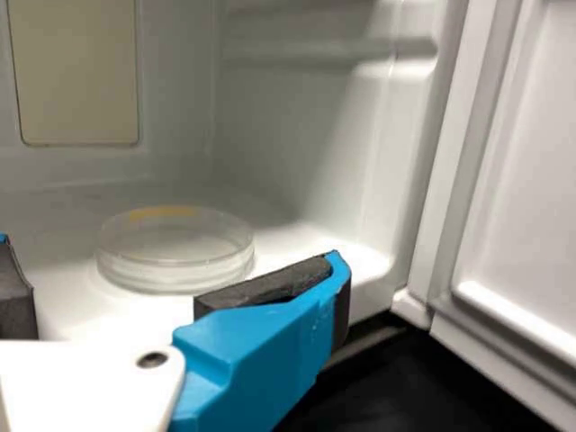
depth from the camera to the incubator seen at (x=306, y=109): 33.0 cm
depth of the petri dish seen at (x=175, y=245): 27.9 cm
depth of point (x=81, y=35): 35.9 cm
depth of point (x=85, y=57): 36.5 cm
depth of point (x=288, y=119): 35.3 cm
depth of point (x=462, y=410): 25.9 cm
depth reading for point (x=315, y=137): 32.5 cm
